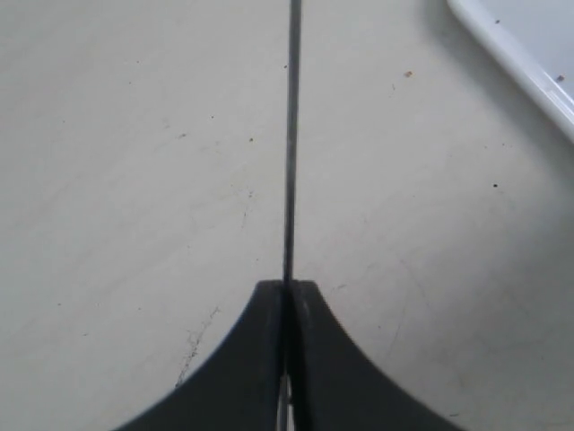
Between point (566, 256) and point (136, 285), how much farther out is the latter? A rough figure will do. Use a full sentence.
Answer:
Along the viewing axis, point (136, 285) lies beyond point (566, 256) by 4 cm.
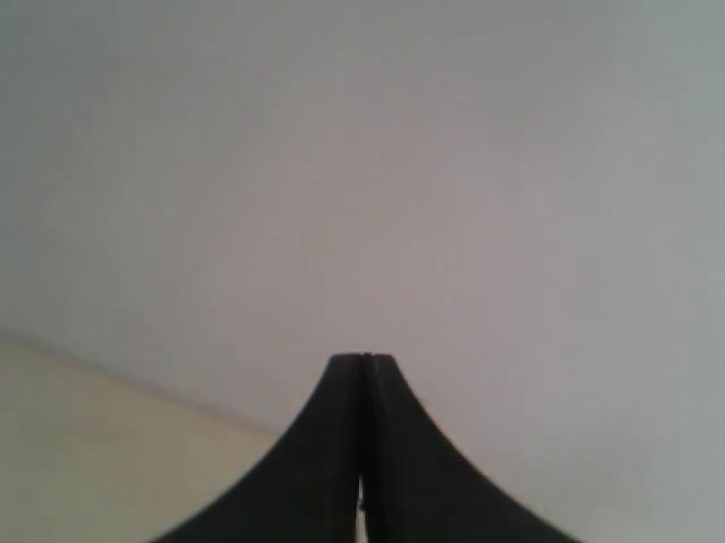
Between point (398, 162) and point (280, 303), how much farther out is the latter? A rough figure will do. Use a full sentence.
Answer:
Along the viewing axis, point (280, 303) lies beyond point (398, 162) by 7 cm.
